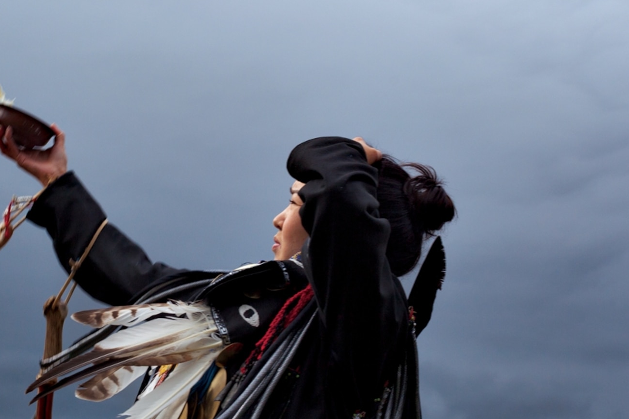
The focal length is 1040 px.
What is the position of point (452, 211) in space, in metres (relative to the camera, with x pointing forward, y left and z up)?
(2.31, -0.30, -0.01)

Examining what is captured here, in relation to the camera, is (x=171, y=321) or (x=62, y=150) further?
(x=62, y=150)

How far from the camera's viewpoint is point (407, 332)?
215cm

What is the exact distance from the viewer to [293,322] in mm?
2087

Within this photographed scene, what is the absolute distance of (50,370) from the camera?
207 centimetres

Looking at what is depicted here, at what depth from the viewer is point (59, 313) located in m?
2.41

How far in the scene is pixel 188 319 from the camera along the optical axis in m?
2.08

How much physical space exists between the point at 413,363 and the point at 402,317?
23 centimetres

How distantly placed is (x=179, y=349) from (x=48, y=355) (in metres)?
0.51

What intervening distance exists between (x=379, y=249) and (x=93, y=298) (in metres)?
0.83

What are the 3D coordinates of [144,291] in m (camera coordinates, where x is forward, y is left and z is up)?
(2.28, 0.38, -0.19)

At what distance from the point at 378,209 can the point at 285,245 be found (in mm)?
392

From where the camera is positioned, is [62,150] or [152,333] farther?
[62,150]

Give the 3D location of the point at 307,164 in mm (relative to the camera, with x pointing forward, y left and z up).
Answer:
(1976, 16, 84)

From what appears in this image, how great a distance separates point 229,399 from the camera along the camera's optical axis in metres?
2.05

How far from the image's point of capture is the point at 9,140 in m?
2.39

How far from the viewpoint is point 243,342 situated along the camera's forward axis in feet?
6.98

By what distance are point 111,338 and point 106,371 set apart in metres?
0.07

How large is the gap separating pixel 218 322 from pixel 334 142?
435 millimetres

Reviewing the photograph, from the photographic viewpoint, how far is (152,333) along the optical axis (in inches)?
79.7
